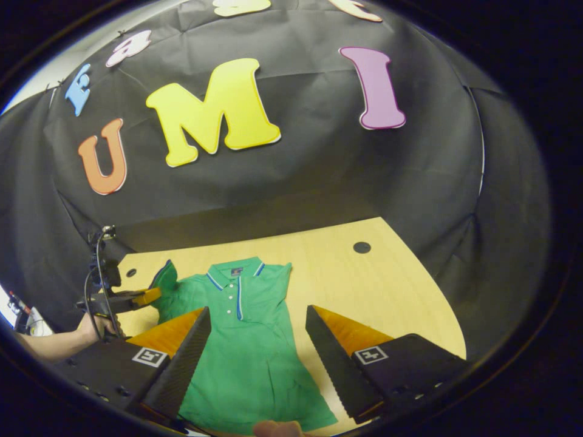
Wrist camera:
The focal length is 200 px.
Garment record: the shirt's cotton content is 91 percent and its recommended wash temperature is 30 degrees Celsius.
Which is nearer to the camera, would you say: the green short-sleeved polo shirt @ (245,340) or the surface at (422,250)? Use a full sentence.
When the green short-sleeved polo shirt @ (245,340) and the surface at (422,250) are compared by distance to the camera, the closer is the green short-sleeved polo shirt @ (245,340).
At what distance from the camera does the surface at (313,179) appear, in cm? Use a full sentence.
The camera is separated from the surface at (313,179) by 54.0 centimetres.
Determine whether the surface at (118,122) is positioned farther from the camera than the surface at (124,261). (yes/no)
No
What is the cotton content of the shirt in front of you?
91 percent
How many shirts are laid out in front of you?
There is one shirt.
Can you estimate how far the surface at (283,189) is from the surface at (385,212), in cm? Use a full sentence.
The estimated distance from the surface at (283,189) to the surface at (385,212) is 38.5 centimetres.
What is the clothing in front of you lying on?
A light wooden table
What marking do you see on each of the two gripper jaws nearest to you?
Each one has a square black-and-white printed tag on it.
